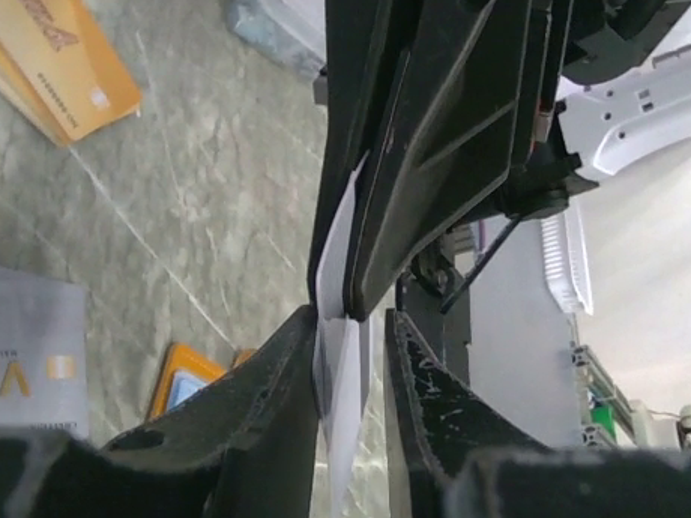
Depth-wise, which is further back, the orange-tan cards seen at (x=18, y=20) or pixel (x=663, y=398)? -> pixel (x=663, y=398)
Pixel (x=487, y=287) vs pixel (x=296, y=466): is the first one nearer the camera? Answer yes or no. -> No
I need to know: is pixel (x=358, y=322) over 30 cm from the camera? Answer yes or no. -> No
From the camera's viewpoint, is pixel (x=325, y=200) closer in than pixel (x=191, y=11)? Answer yes or no. -> Yes
what depth is pixel (x=218, y=350) at
In centimeters, please. A rough figure will do. -> 33
Based on this photo, what's the distance between pixel (x=358, y=322) and the orange-tan cards seen at (x=18, y=20) in centimeters? A rough figure will do. -> 21
